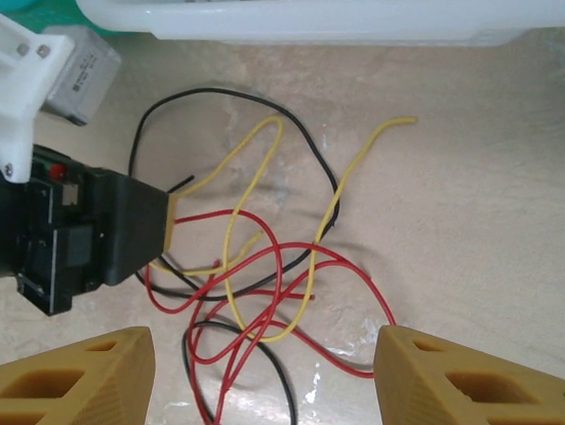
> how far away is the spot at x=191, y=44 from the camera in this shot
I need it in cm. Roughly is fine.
30 cm
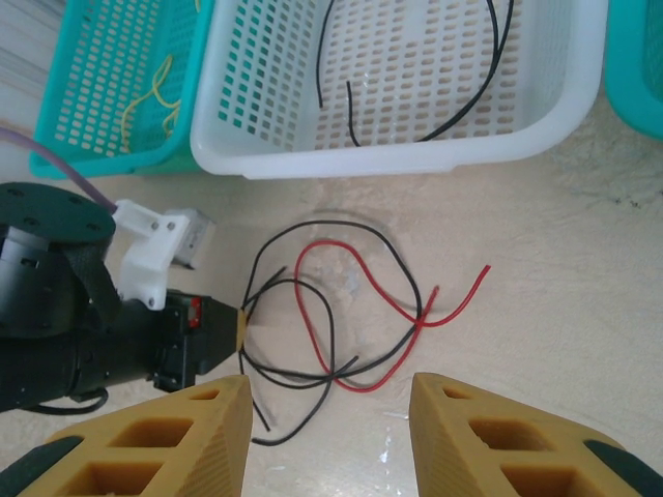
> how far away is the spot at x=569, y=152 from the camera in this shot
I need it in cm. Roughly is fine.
28 cm
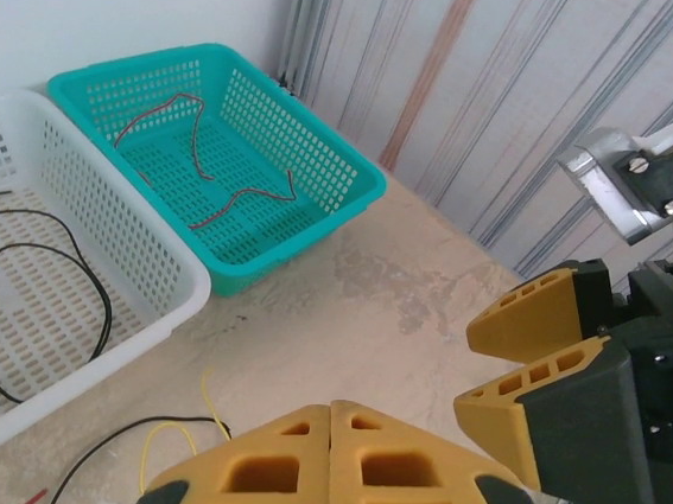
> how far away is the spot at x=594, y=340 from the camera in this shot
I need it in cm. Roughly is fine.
17 cm
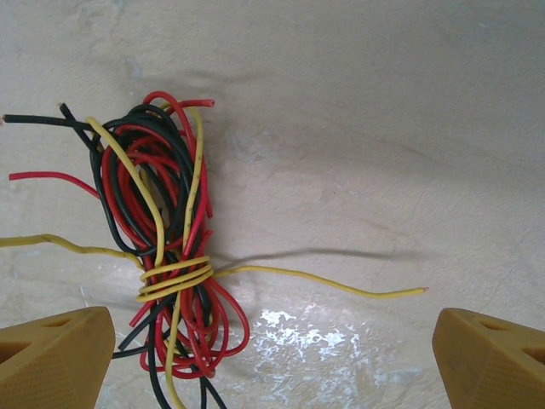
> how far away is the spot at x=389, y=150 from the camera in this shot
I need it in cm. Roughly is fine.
18 cm
